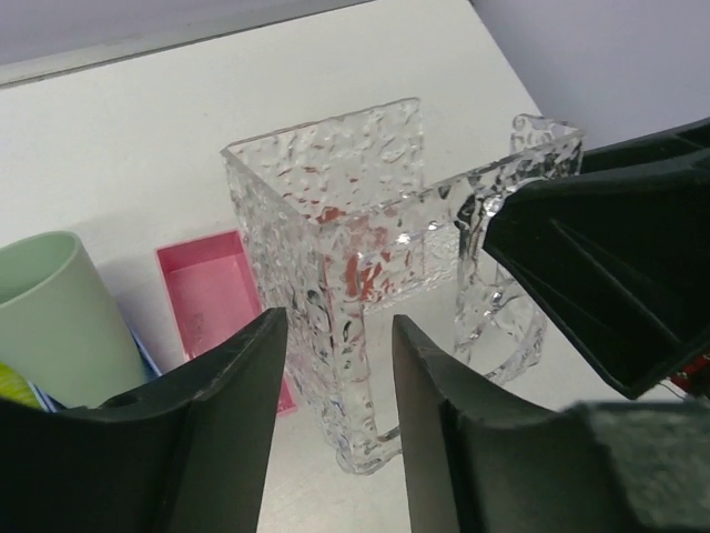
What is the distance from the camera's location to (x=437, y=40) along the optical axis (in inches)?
23.90

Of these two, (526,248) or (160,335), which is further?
(160,335)

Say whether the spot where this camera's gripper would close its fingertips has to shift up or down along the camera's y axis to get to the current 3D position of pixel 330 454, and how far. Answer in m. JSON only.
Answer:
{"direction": "down", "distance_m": 0.161}

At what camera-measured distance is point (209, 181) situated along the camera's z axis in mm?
466

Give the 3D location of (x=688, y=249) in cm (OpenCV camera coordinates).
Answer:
(8.3, -0.5, 10.7)

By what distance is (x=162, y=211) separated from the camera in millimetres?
444

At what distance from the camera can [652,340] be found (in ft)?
0.38

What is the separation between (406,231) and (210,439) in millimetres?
75

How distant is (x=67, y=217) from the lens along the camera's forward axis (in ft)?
1.37

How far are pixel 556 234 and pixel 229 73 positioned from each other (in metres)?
0.48

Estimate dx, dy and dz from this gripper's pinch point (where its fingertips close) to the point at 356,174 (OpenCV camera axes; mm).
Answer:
(7, -59, 42)

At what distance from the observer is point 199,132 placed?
478 millimetres

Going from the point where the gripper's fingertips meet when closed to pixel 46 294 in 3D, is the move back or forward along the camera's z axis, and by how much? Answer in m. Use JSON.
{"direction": "forward", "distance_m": 0.108}

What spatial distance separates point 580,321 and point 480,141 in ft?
1.63

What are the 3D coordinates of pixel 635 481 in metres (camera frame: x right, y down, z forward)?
(0.019, 0.014, 0.030)

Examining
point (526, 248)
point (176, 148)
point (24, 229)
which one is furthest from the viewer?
point (176, 148)

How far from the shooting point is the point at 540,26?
0.60 metres

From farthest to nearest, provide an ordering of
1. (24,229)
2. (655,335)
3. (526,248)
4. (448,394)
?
(24,229) → (526,248) → (655,335) → (448,394)

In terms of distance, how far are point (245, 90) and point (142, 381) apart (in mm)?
343

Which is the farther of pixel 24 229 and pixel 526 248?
pixel 24 229

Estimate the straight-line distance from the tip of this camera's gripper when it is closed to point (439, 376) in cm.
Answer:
6.5

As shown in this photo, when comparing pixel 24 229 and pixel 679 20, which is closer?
pixel 24 229

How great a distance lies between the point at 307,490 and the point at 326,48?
1.678ft

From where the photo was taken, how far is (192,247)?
385 millimetres

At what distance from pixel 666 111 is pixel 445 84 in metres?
0.27

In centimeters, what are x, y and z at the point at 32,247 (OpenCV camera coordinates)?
(-22.8, -1.7, 30.7)

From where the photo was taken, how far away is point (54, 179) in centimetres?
42.5
